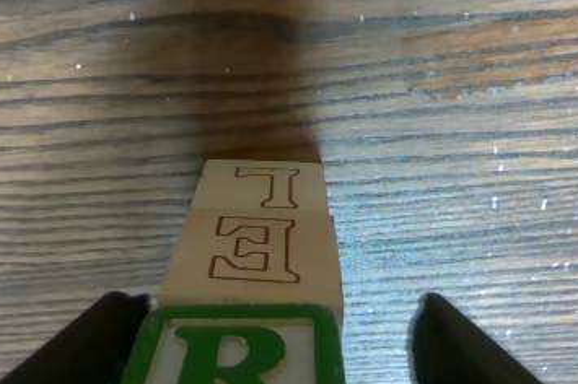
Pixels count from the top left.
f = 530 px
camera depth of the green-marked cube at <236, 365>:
7.1 centimeters.
